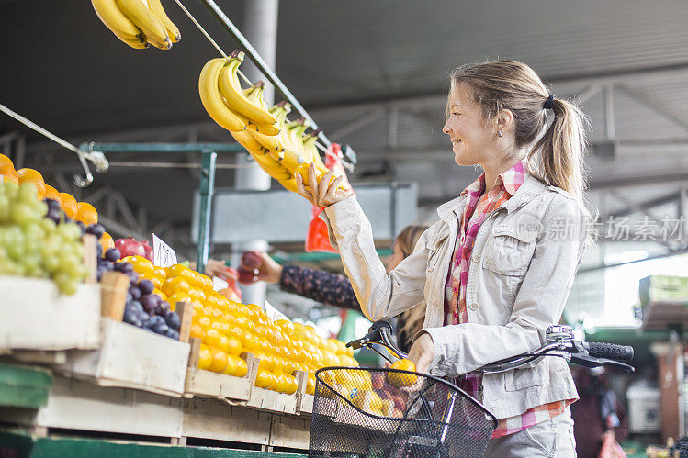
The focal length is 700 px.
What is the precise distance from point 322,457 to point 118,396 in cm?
42

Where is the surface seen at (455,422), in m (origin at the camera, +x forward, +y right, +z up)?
(1.30, 0.21, -0.36)

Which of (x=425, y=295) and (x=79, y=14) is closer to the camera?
(x=425, y=295)

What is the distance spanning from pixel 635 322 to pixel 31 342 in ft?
58.9

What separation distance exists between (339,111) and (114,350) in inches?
334

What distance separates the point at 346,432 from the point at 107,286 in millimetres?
519

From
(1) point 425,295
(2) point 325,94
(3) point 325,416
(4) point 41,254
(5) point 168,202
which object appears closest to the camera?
(4) point 41,254

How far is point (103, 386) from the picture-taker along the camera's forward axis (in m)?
1.34

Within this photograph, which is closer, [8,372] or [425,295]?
[8,372]

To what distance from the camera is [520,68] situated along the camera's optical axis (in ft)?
6.34

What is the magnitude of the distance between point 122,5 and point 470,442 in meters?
1.70

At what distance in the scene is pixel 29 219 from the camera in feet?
3.71

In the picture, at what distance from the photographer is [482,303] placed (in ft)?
5.52

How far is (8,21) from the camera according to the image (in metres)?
7.31

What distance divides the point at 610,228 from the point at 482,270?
56.2 inches

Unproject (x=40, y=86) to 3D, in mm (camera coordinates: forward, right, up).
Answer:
(8701, -3736, 1755)

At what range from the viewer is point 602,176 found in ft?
42.3

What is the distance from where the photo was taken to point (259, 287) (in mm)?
5564

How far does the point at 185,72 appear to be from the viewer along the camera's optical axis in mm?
8350

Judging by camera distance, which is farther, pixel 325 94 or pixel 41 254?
pixel 325 94

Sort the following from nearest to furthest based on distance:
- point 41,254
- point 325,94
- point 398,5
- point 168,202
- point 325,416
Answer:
1. point 41,254
2. point 325,416
3. point 398,5
4. point 325,94
5. point 168,202

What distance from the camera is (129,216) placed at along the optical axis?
1336 centimetres

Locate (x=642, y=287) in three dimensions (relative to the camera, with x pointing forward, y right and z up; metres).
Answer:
(6.08, 2.60, -0.51)
